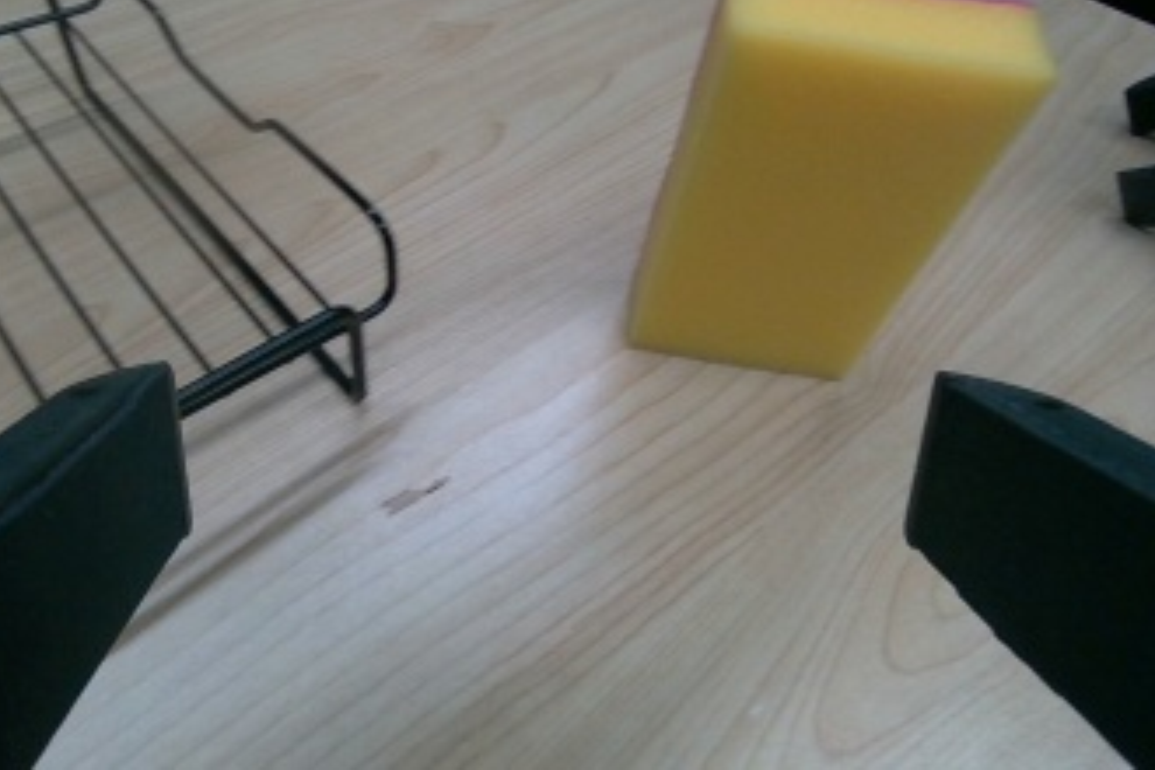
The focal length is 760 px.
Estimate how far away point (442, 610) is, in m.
0.190
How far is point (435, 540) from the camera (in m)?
0.201
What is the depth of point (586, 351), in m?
0.242
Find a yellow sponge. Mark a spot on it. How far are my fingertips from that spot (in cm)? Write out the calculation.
Where the fingertips would meet: at (534, 401), depth ≈ 11.4 cm
Yellow sponge: at (873, 82), depth ≈ 16.3 cm
Ahead = object depth − fingertip depth = 16.3 − 11.4 = 4.9 cm
Right of the fingertips ≈ 7.8 cm
Down from the fingertips ≈ -6.5 cm
Straight-line distance = √(ahead² + right² + down²) = √(4.9² + 7.8² + (-6.5)²) = 11.3 cm
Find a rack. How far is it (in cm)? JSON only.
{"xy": [22, 222], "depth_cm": 26.1}
